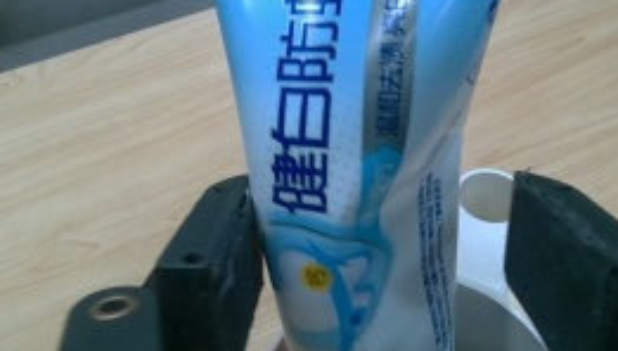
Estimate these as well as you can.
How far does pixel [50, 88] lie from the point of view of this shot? 14.3 inches
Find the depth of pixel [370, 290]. 3.1 inches
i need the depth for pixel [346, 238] 3.0 inches
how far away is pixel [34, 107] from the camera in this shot 13.8 inches
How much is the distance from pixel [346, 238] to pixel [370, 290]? 0.4 inches
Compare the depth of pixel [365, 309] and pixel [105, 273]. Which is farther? pixel [105, 273]
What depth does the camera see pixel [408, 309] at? 3.3 inches
